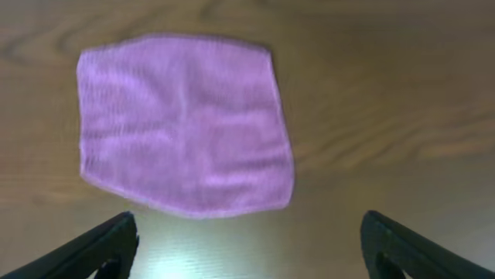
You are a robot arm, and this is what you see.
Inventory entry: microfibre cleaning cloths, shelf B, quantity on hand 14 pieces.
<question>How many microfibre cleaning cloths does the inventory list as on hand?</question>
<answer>14 pieces</answer>
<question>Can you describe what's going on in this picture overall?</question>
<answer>A purple or pinkish cloth lies spread out on a brown wooden surface with visible grain. Two dark gripper fingers reach in from the bottom corners, and neither is holding the cloth. The image is rather blurry, with a bright reflection near the bottom.</answer>
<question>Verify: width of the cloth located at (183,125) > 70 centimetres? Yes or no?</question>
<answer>no</answer>
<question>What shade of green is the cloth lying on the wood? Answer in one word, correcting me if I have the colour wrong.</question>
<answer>Purple</answer>
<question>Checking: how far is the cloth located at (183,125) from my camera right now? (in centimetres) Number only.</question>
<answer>37.2</answer>
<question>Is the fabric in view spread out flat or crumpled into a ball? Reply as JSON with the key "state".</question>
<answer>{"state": "spread out flat"}</answer>
